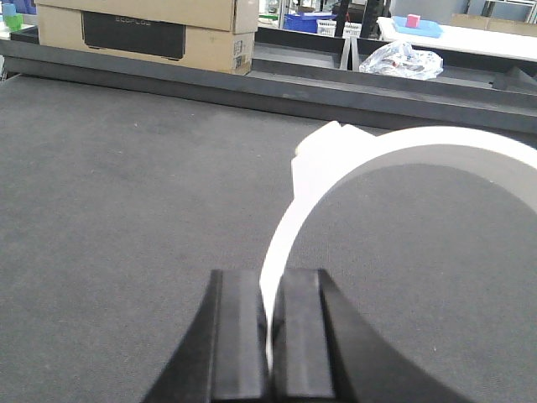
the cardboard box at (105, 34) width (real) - 89mm.
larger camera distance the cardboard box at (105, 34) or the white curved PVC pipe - The cardboard box.
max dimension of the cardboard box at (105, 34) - 509mm.
